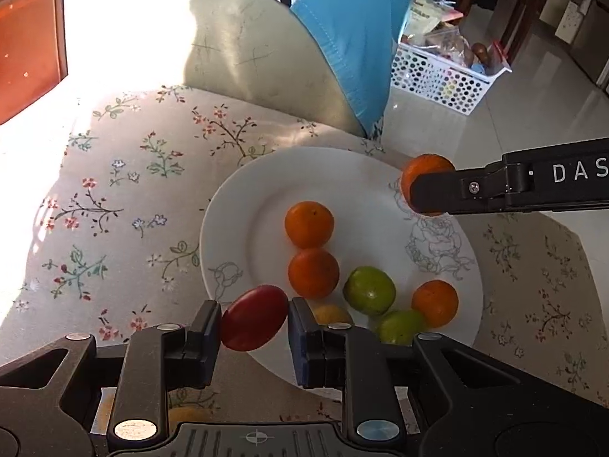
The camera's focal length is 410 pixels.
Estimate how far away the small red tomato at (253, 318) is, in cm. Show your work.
Actual size ≈ 2.0 cm
Edge pixels: (237, 299), (271, 339)
Size in the image = √((271 - 237)² + (339 - 299)²) = 52 px
Distance from the camera = focal length × actual size / size in the image = 410 × 2.0 / 52 = 15.8 cm
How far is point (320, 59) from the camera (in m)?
0.330
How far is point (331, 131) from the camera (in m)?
0.365
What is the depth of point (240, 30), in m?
0.333
